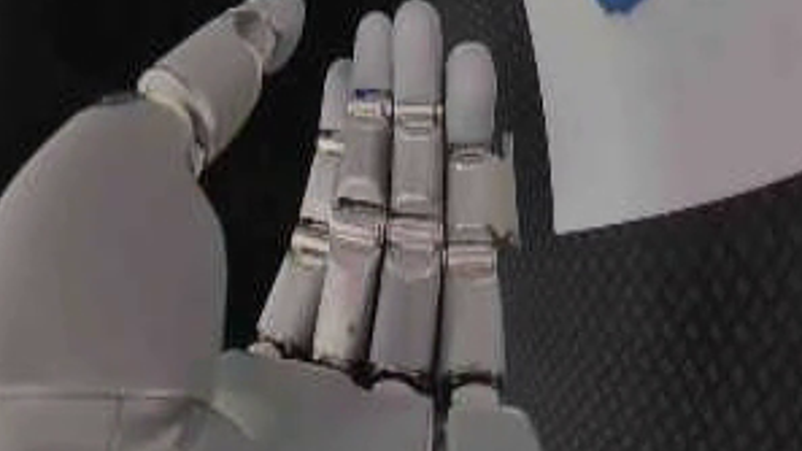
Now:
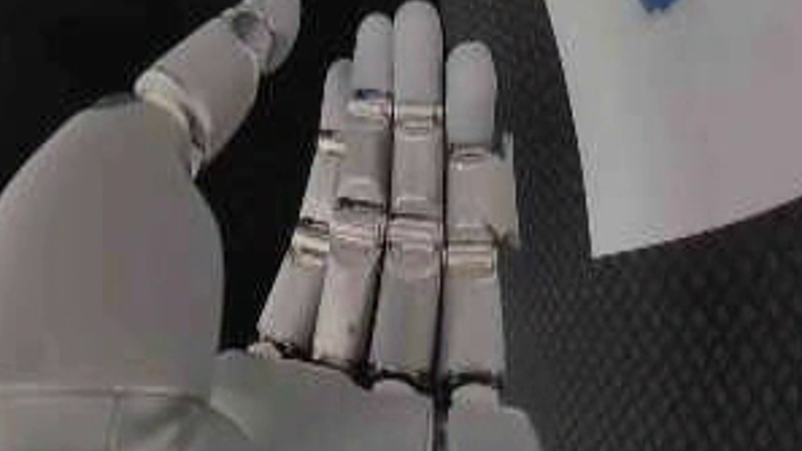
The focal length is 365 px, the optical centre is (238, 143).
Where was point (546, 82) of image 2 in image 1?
[522, 76]
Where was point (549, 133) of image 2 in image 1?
[522, 124]
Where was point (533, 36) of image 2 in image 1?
[512, 31]
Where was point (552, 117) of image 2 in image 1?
[525, 109]
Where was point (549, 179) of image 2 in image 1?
[521, 166]
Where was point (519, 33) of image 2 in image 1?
[500, 28]
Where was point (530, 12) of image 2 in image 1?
[510, 8]
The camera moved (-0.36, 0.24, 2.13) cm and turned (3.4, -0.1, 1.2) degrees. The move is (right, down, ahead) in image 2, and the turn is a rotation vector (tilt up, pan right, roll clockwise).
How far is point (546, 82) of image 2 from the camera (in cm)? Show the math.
In image 1: (522, 76)
Lens distortion: too large to triangulate
Depth ≈ 17.5 cm
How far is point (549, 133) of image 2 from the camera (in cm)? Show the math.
In image 1: (522, 124)
Lens distortion: too large to triangulate
Depth ≈ 17.4 cm
